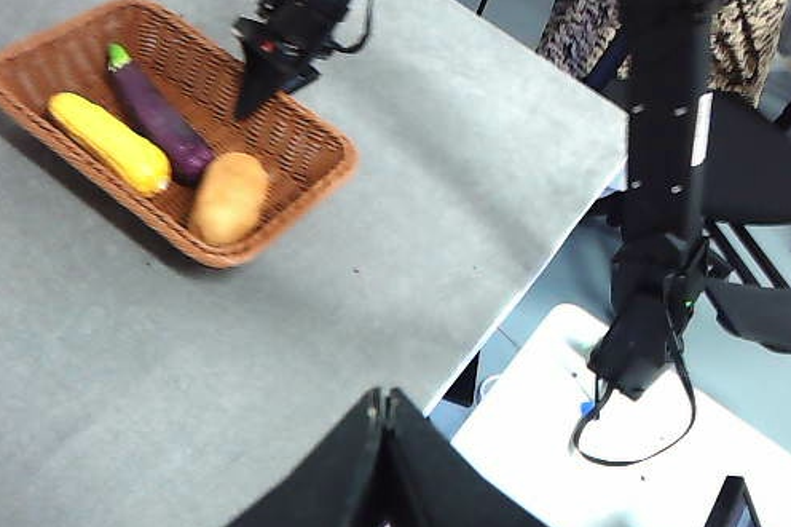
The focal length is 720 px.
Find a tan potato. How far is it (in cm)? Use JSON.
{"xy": [232, 195], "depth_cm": 61.1}
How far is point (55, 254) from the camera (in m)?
0.576
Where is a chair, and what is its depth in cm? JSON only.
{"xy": [772, 202], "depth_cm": 152.4}
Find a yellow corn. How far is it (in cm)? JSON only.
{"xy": [110, 144], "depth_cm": 59.1}
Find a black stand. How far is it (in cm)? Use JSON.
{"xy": [657, 120], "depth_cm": 52.9}
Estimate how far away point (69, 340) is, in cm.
53.5
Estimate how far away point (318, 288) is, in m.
0.636
